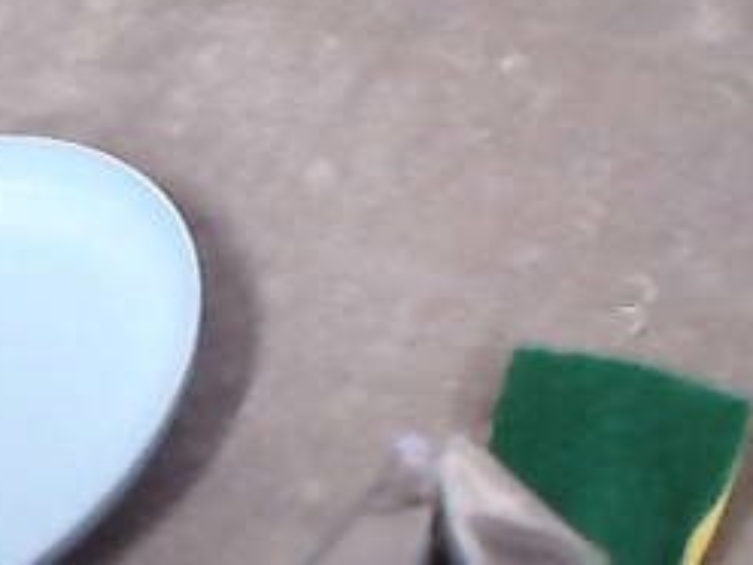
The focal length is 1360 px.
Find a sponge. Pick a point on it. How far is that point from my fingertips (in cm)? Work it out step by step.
Where the fingertips would meet: pixel (439, 484), depth ≈ 13.4 cm
Sponge: pixel (623, 448), depth ≈ 35.3 cm
Forward = object depth − fingertip depth = 35.3 − 13.4 = 21.9 cm
Right of the fingertips ≈ 4.7 cm
Down from the fingertips ≈ 3.3 cm
Total distance = √(forward² + right² + down²) = √(21.9² + 4.7² + 3.3²) = 22.6 cm
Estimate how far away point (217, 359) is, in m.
0.440
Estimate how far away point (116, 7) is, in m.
0.580
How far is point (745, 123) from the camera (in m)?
0.475
